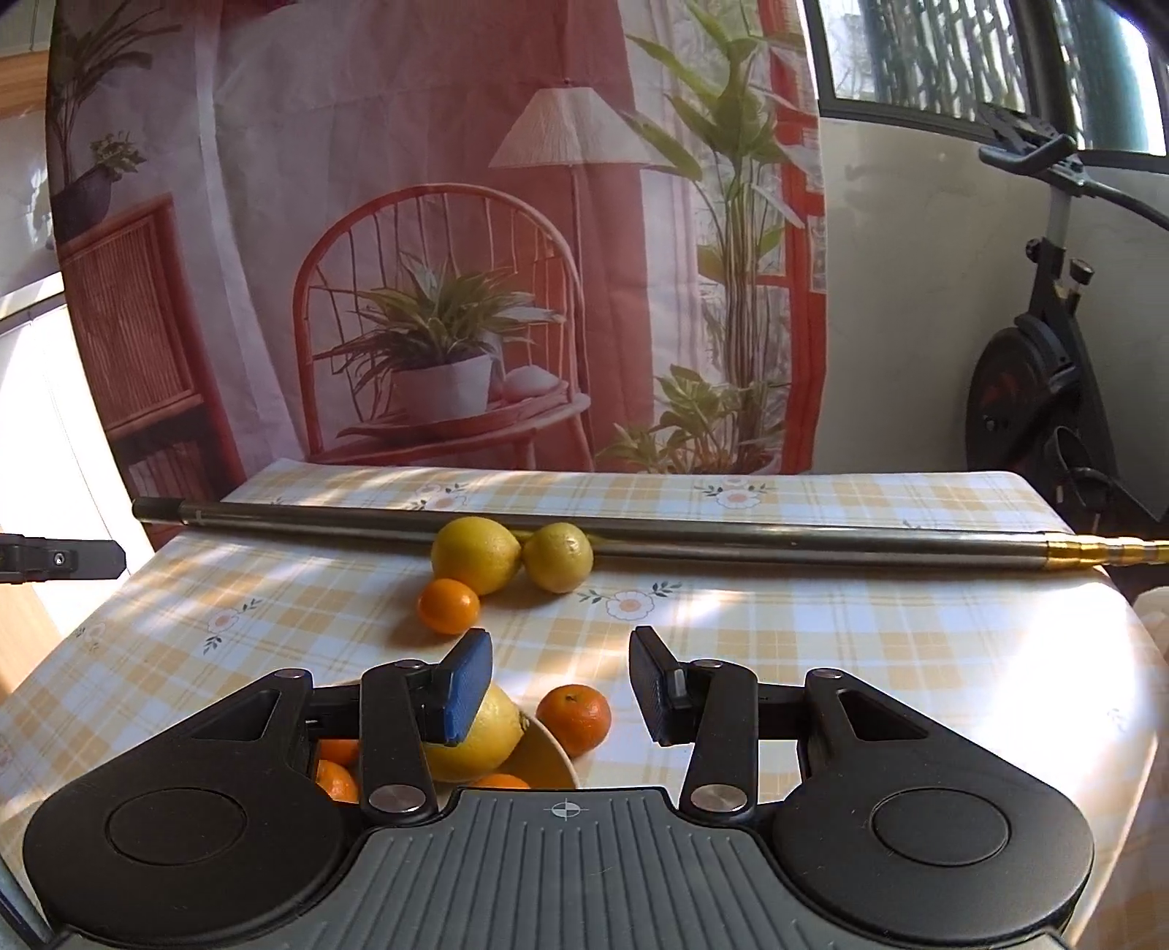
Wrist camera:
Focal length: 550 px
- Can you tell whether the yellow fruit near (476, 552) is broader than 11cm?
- no
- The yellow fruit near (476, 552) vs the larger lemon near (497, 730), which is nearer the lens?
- That's the larger lemon.
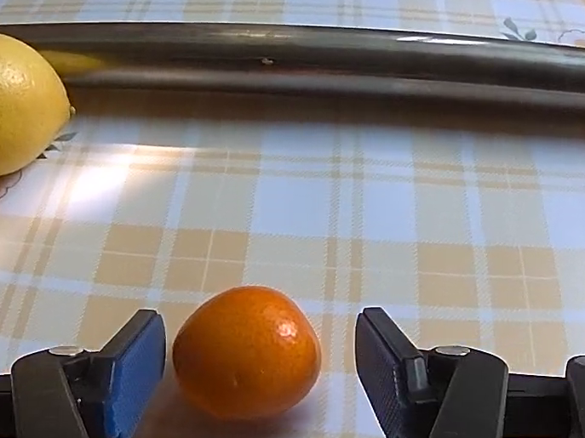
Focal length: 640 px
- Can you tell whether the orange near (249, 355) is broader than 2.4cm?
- yes
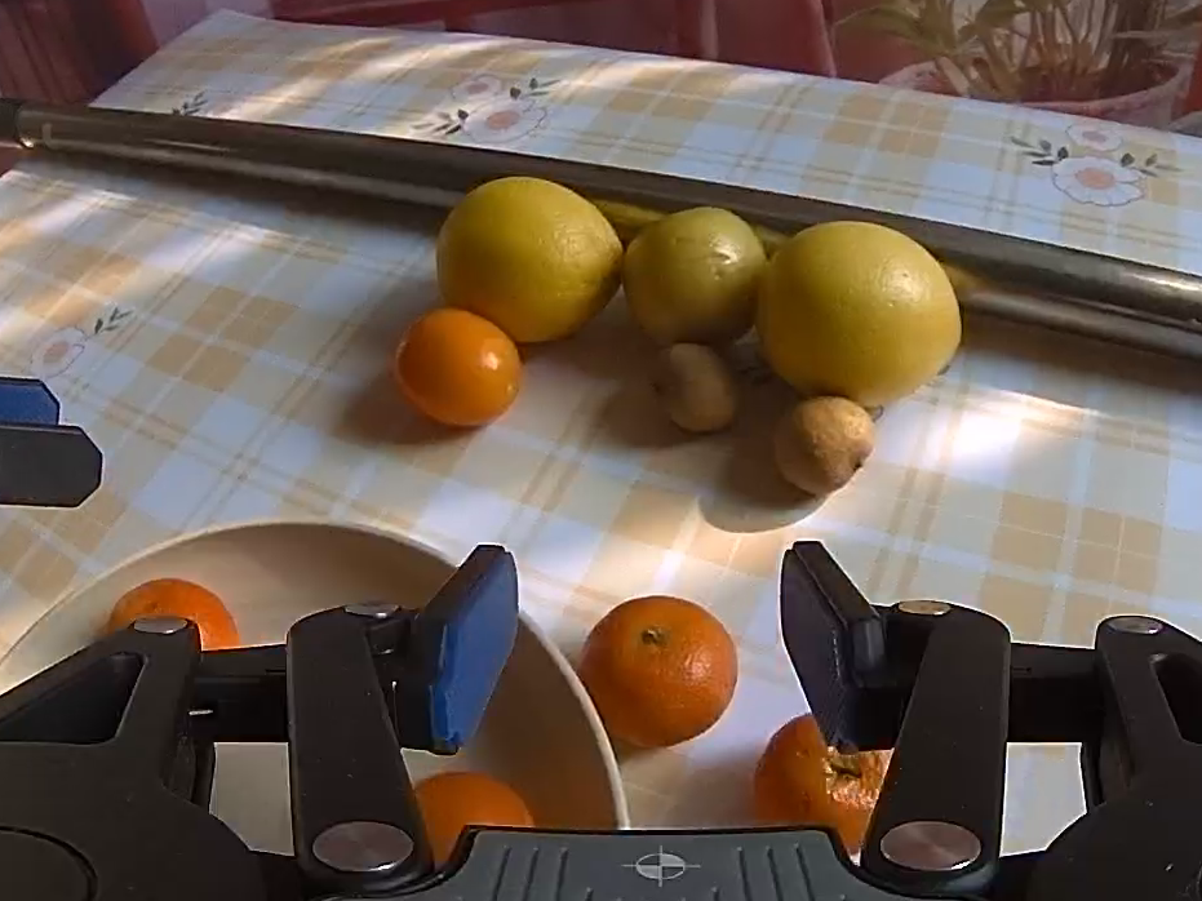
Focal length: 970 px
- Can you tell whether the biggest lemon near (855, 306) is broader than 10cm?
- no
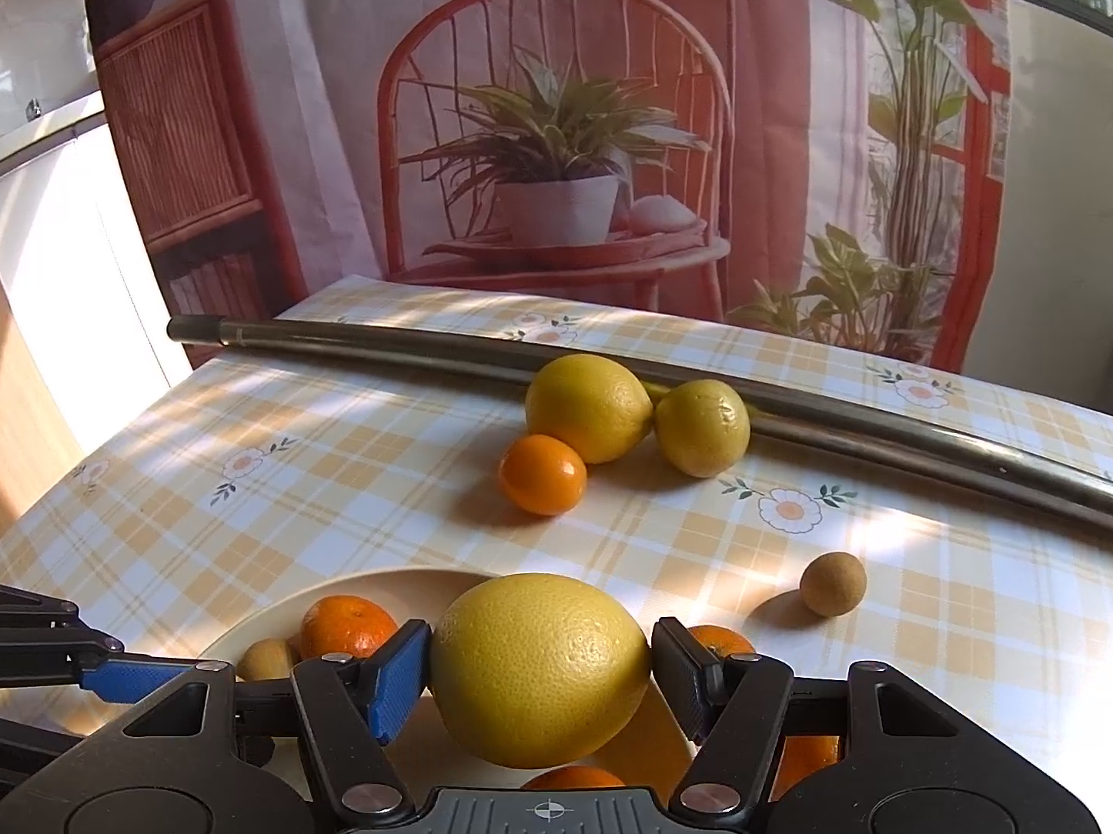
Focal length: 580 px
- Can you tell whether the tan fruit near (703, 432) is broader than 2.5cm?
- yes
